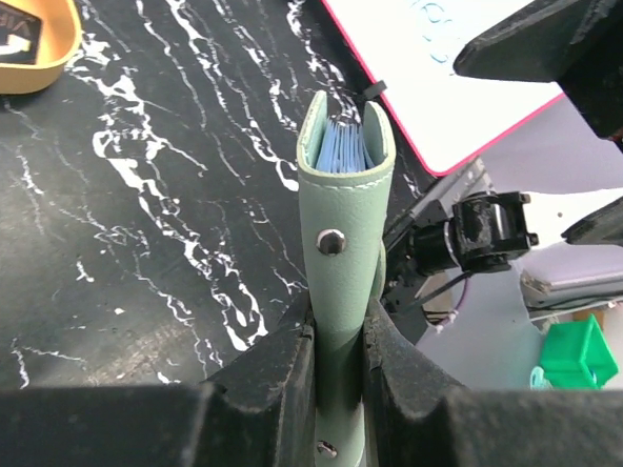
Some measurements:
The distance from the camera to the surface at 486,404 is 3.1 cm.
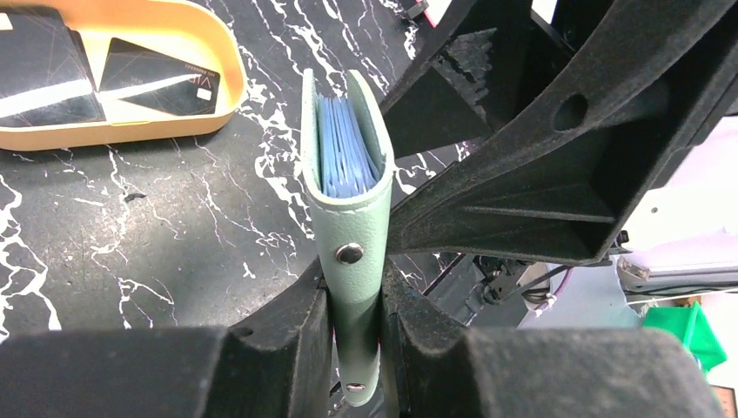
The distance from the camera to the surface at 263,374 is 4.3 cm.
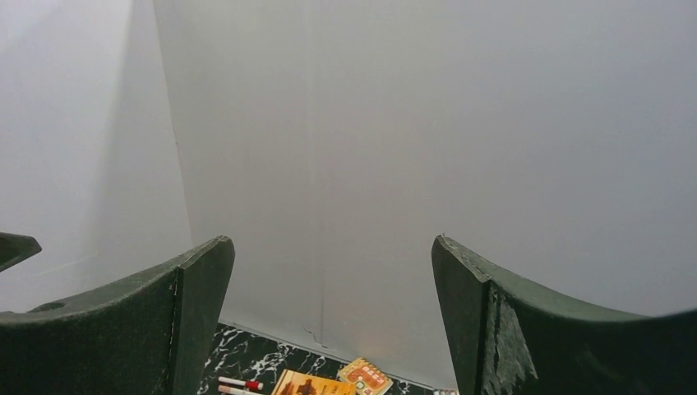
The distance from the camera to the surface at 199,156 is 90.9 cm.
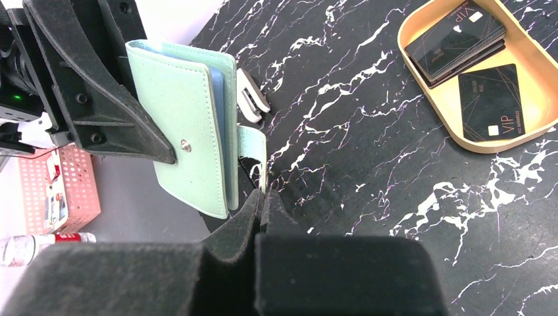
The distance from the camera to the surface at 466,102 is 32.6 cm.
